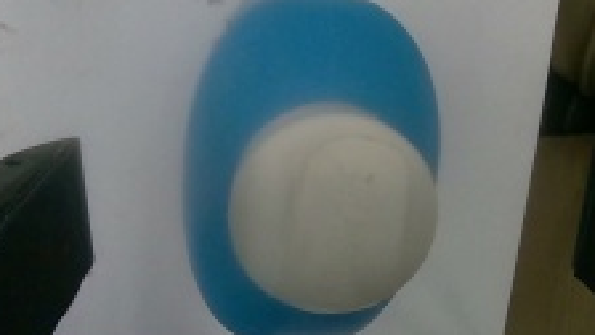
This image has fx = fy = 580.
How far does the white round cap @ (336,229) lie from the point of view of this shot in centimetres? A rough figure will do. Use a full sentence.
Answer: Relative to the camera, the white round cap @ (336,229) sits at a depth of 8 cm.
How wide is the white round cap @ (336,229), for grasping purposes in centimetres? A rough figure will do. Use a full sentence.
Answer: From the image, the width of the white round cap @ (336,229) is estimated at 3 cm.
